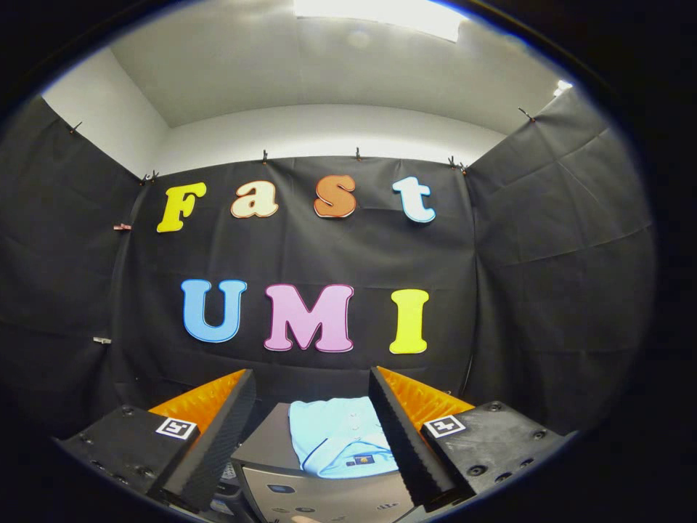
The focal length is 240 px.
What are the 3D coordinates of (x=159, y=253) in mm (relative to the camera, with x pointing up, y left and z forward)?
(55, 909, 890)

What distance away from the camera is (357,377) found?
2.650 ft

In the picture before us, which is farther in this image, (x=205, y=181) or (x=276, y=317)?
(x=205, y=181)

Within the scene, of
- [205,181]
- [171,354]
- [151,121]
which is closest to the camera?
[171,354]

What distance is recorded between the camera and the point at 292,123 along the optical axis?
5.835ft

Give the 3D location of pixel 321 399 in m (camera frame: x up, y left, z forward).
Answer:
(-0.602, 0.084, 0.758)

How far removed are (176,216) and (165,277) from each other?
0.378 meters

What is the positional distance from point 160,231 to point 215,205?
34.8cm

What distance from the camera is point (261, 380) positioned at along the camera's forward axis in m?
0.764

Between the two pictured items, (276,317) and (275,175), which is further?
(275,175)

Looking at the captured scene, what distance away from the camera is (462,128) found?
213.0cm

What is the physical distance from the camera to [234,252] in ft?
3.074

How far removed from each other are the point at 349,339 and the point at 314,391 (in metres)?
0.270

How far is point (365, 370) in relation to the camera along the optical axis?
0.822m

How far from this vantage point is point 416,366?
0.841m

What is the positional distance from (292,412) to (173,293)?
81.7 centimetres

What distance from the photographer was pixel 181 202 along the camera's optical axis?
0.994m
